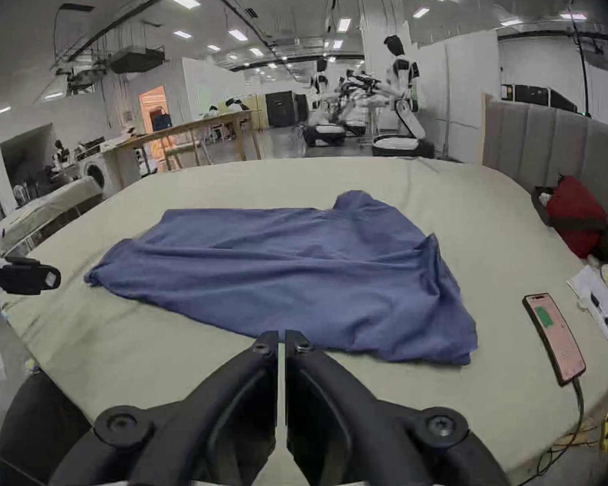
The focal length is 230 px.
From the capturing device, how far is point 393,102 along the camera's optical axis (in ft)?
6.779

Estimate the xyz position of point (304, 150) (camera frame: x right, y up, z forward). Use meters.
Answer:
(0.037, 1.565, 3.615)

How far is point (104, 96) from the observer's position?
410.6 centimetres

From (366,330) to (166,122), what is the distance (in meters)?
2.902

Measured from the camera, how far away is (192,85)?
5202 millimetres

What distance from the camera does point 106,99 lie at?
4.225 metres

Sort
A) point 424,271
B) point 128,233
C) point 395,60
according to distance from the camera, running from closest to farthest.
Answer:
point 424,271, point 128,233, point 395,60

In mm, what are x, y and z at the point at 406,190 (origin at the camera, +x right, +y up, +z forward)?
(309, 154, 621)

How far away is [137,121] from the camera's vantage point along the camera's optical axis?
5.438 m

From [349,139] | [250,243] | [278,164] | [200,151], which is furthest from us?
[349,139]

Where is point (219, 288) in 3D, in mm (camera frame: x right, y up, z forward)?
(-121, -67, 308)

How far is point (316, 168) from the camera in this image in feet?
2.836

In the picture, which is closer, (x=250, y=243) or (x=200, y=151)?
(x=250, y=243)

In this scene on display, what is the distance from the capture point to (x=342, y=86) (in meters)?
3.221

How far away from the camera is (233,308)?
276mm

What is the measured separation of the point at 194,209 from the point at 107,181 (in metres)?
2.474

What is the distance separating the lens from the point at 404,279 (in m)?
0.287

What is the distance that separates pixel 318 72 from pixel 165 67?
537.2 centimetres

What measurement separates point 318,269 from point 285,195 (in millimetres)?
367

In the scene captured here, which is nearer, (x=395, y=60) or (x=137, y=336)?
(x=137, y=336)

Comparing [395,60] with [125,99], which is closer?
[395,60]

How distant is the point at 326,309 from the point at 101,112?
857.5 centimetres

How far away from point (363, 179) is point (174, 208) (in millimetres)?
620
